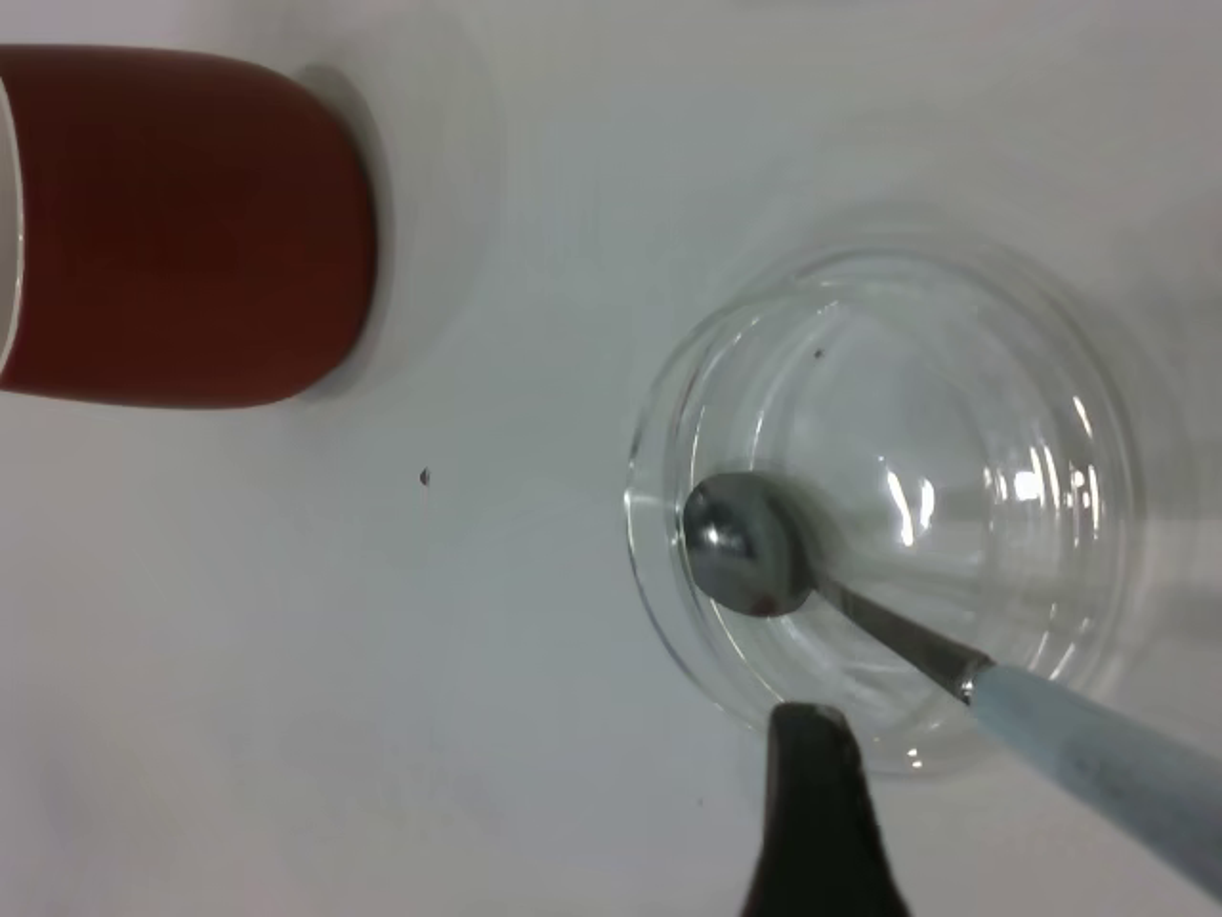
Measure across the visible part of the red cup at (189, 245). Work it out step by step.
Physical size ~ 8.8 cm
Edge pixels: (189, 54), (189, 407)
Size in the image = 407 - 54 = 353 px
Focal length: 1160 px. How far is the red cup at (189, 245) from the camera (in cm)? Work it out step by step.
Depth = focal length * physical size / size in the image = 1160 * 8.8 / 353 = 28.9 cm
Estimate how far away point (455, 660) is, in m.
0.300
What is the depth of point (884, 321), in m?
0.199
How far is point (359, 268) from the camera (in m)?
0.304
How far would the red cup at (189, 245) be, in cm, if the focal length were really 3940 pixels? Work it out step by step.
Depth = focal length * physical size / size in the image = 3940 * 8.8 / 353 = 98.2 cm
